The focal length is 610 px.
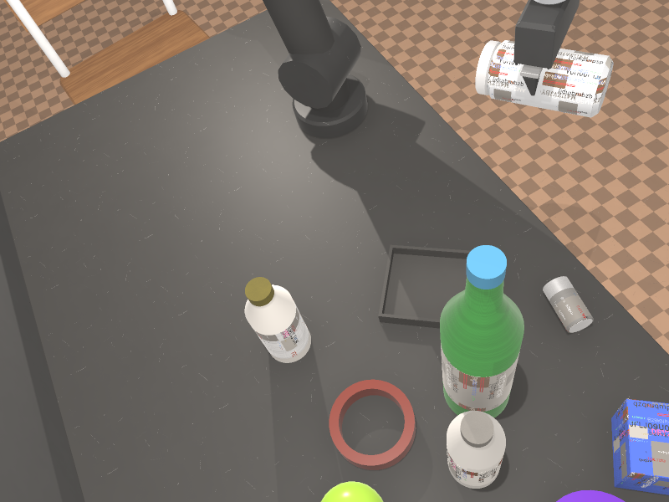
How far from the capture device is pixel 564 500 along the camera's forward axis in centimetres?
61.7

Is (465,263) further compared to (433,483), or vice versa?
(465,263)

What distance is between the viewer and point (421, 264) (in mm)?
811

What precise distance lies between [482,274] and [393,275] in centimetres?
35.4

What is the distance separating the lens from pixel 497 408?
0.67m

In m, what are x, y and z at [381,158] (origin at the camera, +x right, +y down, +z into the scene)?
(0.072, -0.141, 0.921)

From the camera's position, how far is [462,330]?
529 mm

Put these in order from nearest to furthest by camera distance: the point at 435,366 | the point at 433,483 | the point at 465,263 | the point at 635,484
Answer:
1. the point at 635,484
2. the point at 433,483
3. the point at 435,366
4. the point at 465,263

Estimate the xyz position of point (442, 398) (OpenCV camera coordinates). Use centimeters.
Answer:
(12.8, 17.5, 71.6)

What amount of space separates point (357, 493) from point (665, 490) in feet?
1.02

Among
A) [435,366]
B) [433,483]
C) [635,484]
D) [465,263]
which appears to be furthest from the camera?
[465,263]

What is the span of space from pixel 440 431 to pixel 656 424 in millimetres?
223

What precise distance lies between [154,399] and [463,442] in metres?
0.41

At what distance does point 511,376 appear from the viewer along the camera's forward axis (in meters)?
0.60

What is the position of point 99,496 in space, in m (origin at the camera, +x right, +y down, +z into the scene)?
(-0.281, 0.294, 0.725)

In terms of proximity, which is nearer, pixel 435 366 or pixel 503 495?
pixel 503 495

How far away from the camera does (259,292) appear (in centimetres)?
66.1

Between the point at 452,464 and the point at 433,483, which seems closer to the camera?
the point at 452,464

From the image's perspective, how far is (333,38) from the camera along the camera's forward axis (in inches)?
34.03

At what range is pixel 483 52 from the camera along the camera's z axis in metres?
0.74

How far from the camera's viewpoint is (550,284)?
28.97 inches

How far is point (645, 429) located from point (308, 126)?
61.9 centimetres

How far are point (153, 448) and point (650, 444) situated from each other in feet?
1.82
